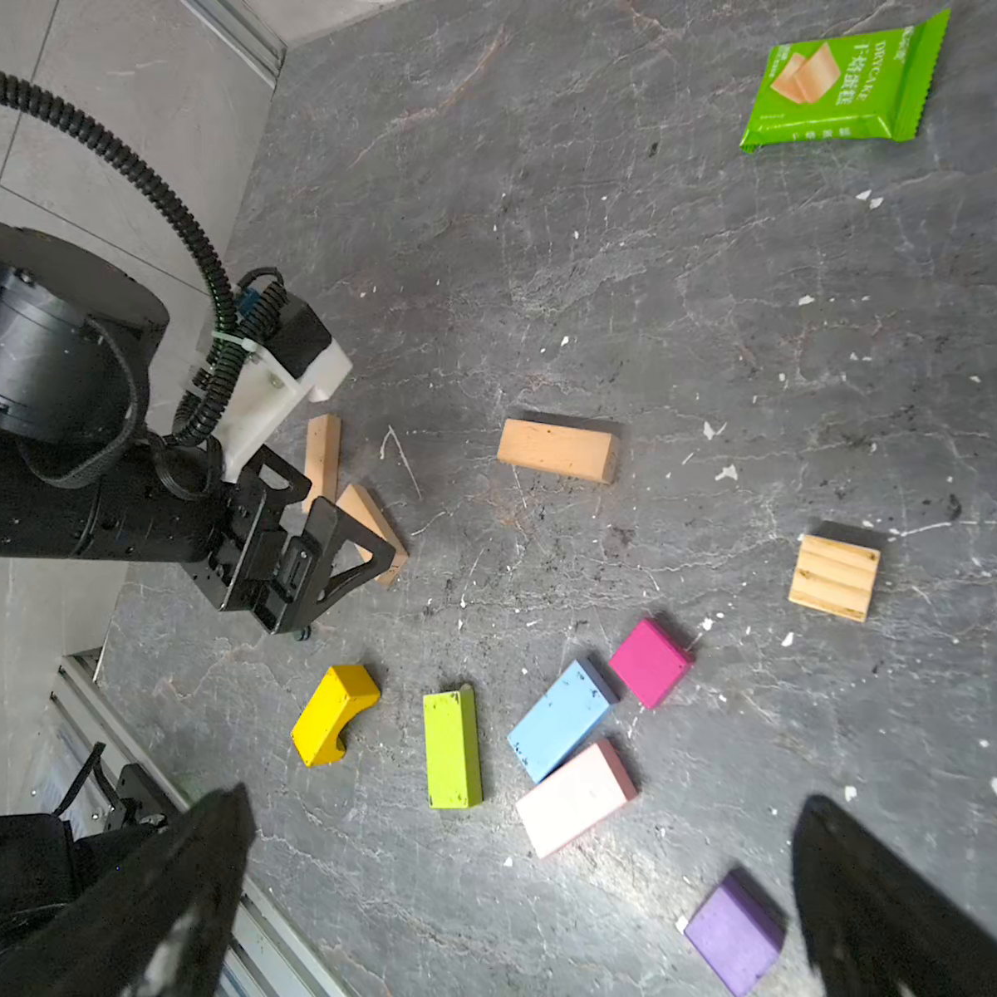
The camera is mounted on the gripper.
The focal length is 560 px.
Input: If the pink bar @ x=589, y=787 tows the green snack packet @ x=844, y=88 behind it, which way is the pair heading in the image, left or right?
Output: left
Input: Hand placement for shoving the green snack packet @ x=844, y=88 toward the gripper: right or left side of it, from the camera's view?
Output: right
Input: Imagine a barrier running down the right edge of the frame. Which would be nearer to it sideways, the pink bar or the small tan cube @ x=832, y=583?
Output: the small tan cube
